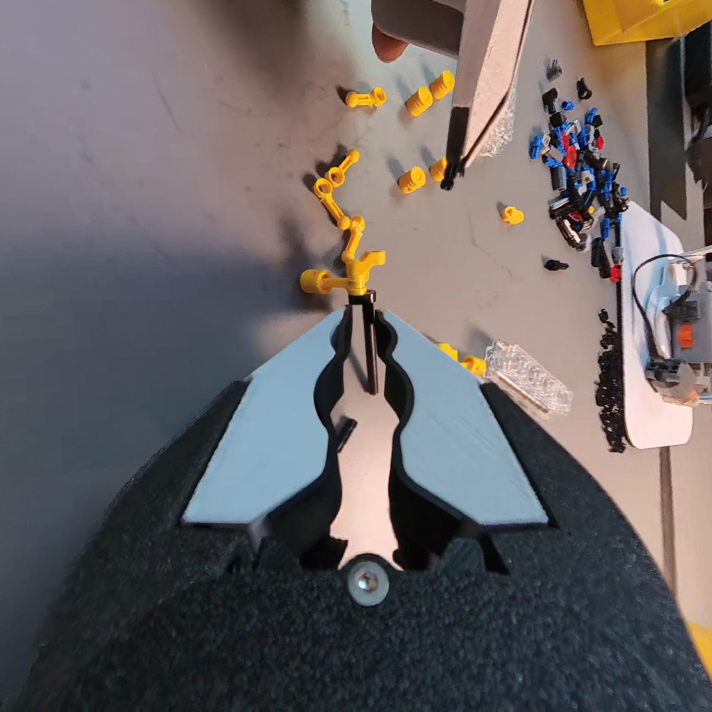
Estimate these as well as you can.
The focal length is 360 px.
The desk at (123,153) lies at a distance from the white board at (651,423) of about 424 millimeters.
From the viewpoint of this photo, the yellow crank assembly at (347,279) is 147 millimeters away.
Of the desk at (123,153) and the white board at (651,423), nearest the camera position is the desk.
From where the picture was taken, the spot at pixel (185,88) is about 130 millimeters away.
Relative to the camera, the spot at pixel (268,104) sits at a depth of 146 millimeters.
Measured from the camera, the closer of the spot at pixel (698,229) and the spot at pixel (396,9) is the spot at pixel (396,9).
The spot at pixel (148,295) lies at roughly 122 millimeters from the camera.
